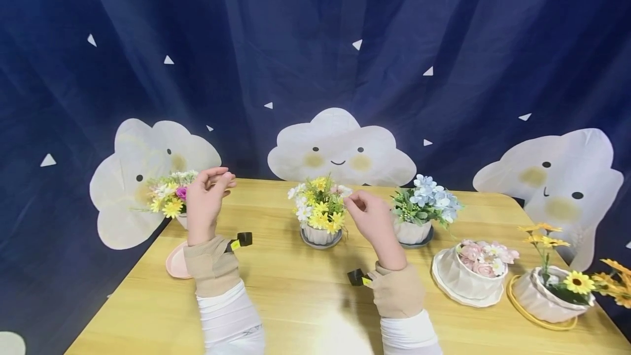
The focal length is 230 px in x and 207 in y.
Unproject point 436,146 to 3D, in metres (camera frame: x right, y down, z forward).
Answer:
(0.328, -0.095, 0.638)

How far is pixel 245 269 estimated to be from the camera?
1.776 feet

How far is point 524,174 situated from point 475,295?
1.421 feet

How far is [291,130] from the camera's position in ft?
2.16

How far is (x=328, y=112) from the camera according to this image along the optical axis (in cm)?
61.0

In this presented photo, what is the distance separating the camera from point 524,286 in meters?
0.45

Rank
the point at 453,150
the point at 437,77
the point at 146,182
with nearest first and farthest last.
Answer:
the point at 437,77 → the point at 146,182 → the point at 453,150

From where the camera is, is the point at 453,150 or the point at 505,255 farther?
the point at 453,150

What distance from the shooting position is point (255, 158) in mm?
747

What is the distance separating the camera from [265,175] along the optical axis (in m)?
0.80

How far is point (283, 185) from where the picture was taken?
31.19 inches

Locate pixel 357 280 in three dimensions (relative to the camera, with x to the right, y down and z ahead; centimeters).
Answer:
(6.6, 19.4, 39.0)

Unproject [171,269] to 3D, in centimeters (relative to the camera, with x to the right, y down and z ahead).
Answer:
(-33.2, 23.3, 52.4)

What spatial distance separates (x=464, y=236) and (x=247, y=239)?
0.54 m

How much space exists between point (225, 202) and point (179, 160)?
7.69 inches

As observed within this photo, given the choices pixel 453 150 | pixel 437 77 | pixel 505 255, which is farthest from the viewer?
pixel 453 150

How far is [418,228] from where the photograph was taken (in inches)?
21.53

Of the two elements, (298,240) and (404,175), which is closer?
(298,240)

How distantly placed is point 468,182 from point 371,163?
0.980 feet

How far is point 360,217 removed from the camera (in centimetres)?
38.5

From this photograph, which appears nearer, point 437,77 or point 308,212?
point 308,212

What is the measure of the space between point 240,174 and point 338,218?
469 mm

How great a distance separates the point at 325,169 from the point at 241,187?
30.6cm
